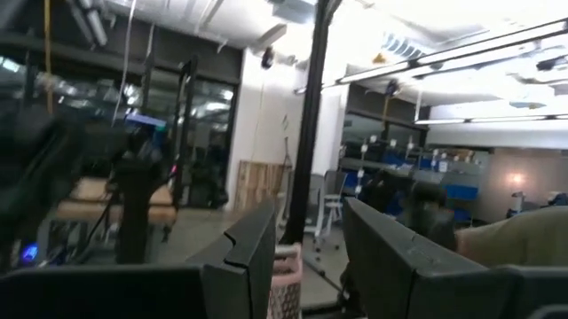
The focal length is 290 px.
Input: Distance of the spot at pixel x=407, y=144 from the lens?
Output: 521.8cm
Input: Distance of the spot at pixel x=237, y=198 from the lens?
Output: 491.2cm
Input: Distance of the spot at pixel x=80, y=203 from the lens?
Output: 169.1cm
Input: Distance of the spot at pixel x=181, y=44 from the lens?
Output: 452.2cm
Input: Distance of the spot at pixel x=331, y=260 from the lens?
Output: 350.2cm
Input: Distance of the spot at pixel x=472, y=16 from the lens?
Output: 286.0cm
